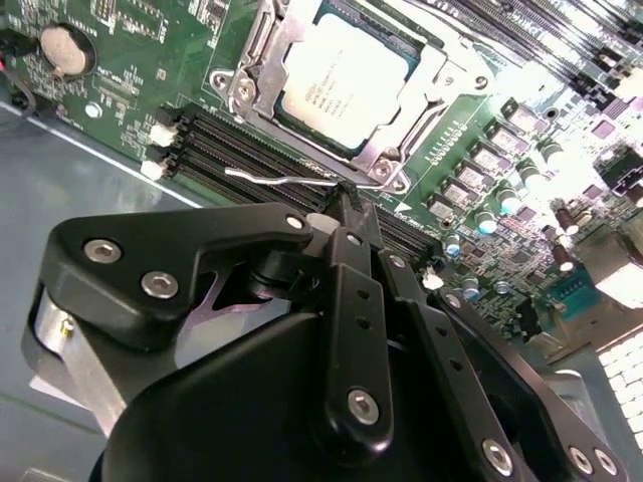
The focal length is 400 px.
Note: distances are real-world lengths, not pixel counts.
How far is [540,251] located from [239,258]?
0.17m

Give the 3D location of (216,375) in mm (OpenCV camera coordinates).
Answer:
(-17, 23, 66)

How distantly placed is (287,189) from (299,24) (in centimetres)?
7.7

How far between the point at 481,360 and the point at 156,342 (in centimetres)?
8.2

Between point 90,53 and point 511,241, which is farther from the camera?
point 511,241

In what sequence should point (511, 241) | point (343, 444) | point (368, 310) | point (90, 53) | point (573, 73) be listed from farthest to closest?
point (511, 241)
point (90, 53)
point (573, 73)
point (368, 310)
point (343, 444)

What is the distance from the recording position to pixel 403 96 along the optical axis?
0.16 meters

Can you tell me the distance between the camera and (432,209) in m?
0.19

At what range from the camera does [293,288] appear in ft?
0.38

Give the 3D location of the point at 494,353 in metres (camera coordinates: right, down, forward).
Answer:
(0.047, 0.031, 0.106)

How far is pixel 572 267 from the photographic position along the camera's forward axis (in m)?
0.20

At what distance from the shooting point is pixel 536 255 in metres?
0.20

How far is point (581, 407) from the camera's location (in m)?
0.17

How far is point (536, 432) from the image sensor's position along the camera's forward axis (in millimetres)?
87

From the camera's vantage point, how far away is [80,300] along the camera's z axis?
70mm

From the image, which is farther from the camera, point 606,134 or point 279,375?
point 606,134

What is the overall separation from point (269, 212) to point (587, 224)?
0.524 ft

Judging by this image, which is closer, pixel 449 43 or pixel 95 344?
pixel 95 344

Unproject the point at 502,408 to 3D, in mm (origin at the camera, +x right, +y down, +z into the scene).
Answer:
(45, 42, 97)

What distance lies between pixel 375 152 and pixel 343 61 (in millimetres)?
41

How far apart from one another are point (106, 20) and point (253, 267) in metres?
0.14

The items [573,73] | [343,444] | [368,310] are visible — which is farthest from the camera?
[573,73]

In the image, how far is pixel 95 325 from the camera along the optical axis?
0.234ft
